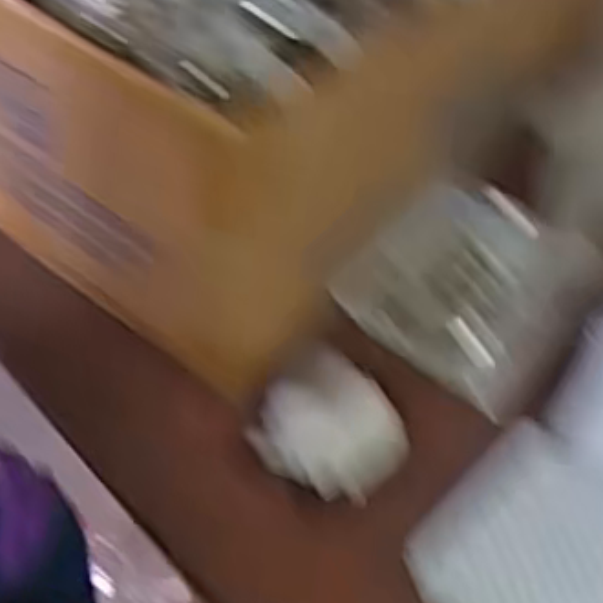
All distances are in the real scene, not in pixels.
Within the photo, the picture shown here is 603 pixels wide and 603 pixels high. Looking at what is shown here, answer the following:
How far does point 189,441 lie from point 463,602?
142mm

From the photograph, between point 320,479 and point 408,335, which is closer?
point 320,479

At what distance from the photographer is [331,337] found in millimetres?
528

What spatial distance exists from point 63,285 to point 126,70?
17.8 centimetres

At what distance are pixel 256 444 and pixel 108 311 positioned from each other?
0.361 ft

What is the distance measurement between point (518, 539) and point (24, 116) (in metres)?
0.28

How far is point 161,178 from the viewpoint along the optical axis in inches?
16.56

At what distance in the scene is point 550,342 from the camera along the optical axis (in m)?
0.54

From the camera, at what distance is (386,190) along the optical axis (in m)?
0.52

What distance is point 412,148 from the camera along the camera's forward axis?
51.6cm

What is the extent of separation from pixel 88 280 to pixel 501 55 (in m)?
0.26

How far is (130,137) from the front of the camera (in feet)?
1.37

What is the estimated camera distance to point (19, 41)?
1.413ft

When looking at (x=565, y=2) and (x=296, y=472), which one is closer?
(x=296, y=472)

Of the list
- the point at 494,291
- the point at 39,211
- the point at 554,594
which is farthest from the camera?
the point at 494,291

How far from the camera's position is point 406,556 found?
451 millimetres

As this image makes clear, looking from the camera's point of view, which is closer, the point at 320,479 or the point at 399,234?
the point at 320,479

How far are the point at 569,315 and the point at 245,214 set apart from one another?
0.707 ft

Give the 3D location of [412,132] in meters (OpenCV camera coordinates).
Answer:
(0.053, -0.081, 0.503)

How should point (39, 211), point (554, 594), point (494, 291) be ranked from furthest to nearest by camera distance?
point (494, 291)
point (39, 211)
point (554, 594)

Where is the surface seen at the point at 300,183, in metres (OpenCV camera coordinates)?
(0.000, -0.042, 0.377)

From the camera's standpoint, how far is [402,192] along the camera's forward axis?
53.8 centimetres

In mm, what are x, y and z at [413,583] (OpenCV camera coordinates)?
(47, 118, 447)
